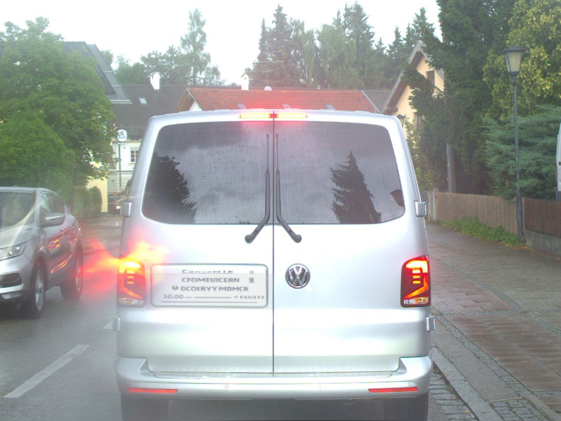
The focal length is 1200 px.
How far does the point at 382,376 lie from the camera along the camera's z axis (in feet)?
21.4

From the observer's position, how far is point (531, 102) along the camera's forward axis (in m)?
27.4

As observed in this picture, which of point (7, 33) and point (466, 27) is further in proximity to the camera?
point (7, 33)

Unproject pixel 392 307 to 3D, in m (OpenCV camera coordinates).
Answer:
(0.61, 0.53, 6.56)

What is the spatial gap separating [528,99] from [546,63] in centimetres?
93

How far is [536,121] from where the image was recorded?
26.2 meters

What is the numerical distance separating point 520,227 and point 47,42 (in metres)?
30.3

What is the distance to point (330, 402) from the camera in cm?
650

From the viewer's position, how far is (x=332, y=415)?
6.43m

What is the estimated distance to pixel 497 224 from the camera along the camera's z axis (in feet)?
100

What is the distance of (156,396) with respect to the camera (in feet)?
21.6

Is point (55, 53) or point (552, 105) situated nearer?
point (552, 105)

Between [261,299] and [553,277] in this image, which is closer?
[261,299]

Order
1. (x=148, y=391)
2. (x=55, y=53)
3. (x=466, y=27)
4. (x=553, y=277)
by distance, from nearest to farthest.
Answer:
(x=148, y=391)
(x=553, y=277)
(x=466, y=27)
(x=55, y=53)

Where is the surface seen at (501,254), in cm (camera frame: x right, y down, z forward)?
(446, 87, 2414)

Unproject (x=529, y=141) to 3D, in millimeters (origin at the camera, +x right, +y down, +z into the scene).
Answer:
(5685, -1556, 27347)

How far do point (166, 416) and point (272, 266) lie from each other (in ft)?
3.25

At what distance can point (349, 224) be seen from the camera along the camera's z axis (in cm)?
656

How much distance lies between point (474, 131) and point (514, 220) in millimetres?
4699

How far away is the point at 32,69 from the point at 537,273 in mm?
38936

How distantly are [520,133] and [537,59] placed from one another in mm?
1856

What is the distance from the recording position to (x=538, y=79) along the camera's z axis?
27.5 m

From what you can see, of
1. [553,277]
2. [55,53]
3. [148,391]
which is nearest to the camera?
[148,391]
